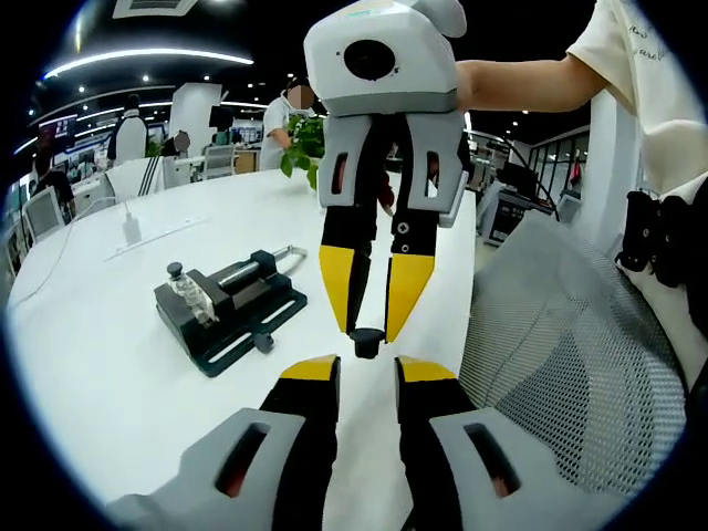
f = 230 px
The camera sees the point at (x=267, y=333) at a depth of 202mm.
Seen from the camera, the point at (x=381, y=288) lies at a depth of 320mm.
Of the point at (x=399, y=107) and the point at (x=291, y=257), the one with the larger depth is the point at (x=291, y=257).
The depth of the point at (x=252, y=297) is 224mm.
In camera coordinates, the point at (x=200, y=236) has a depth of 392mm.
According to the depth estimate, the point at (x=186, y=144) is 2658mm from the camera.
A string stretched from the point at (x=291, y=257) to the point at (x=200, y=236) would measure 219mm.
